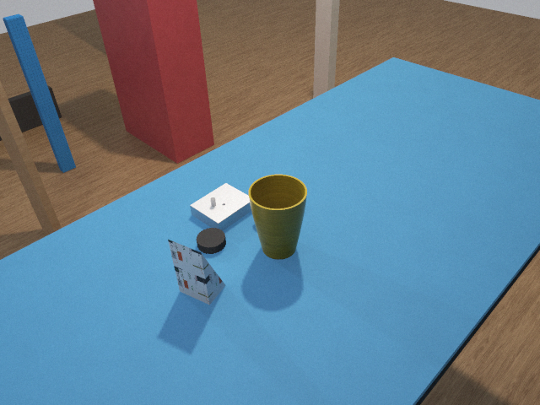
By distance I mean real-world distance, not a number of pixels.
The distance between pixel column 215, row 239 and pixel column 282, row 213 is 15 centimetres.
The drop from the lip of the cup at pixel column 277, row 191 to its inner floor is 11 centimetres.
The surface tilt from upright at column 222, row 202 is 90 degrees.
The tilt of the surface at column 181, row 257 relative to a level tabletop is 90 degrees.
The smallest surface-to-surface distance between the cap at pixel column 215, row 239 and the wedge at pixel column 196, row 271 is 4 centimetres.
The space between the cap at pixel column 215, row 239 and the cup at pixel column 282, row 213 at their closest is 6 centimetres.
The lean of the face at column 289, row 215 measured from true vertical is 5 degrees.
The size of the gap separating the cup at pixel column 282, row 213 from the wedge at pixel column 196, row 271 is 8 centimetres.
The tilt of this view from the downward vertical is 51 degrees.
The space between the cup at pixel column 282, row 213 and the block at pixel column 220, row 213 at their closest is 7 centimetres.
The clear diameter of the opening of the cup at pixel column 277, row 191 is 8 centimetres.
